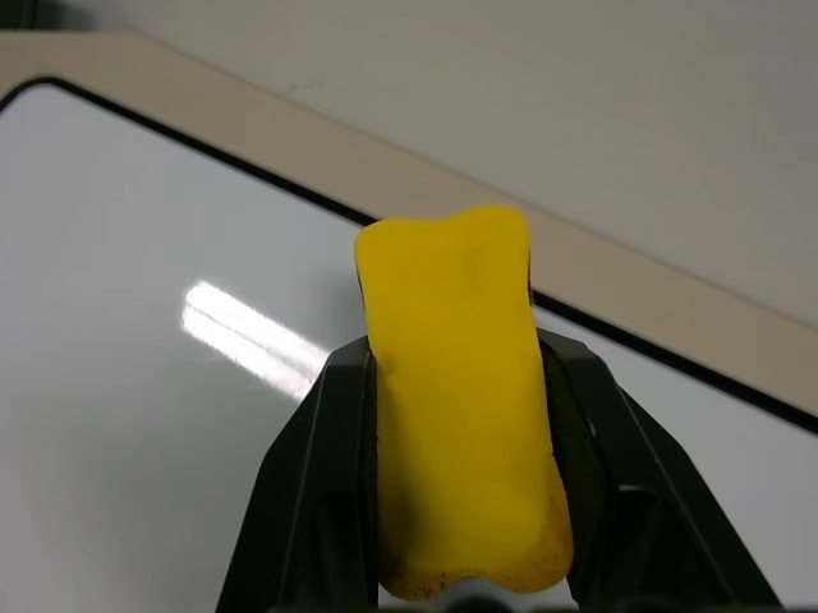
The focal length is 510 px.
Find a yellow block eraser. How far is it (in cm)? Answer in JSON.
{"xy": [460, 395], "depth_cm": 8.4}
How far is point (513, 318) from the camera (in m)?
0.091
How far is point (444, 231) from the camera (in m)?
0.103
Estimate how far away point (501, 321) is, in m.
0.091
